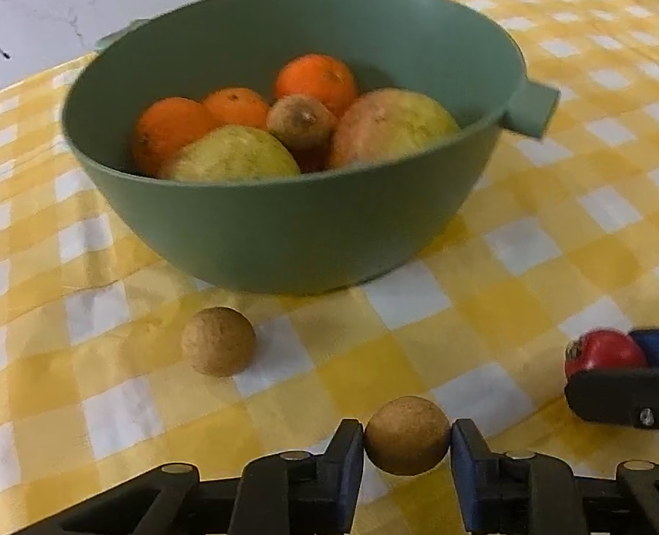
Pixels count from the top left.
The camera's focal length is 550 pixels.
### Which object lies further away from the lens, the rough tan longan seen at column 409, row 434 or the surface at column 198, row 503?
the rough tan longan seen at column 409, row 434

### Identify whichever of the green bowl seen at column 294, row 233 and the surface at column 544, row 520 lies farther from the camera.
the green bowl seen at column 294, row 233

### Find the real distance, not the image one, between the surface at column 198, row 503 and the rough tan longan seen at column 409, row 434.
around 63 millimetres

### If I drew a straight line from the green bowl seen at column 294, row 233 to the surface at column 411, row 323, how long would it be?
around 68 millimetres

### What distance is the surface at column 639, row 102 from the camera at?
around 331 millimetres

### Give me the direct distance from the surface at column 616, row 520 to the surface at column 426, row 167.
around 114 millimetres

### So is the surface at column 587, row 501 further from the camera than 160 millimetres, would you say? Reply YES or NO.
NO

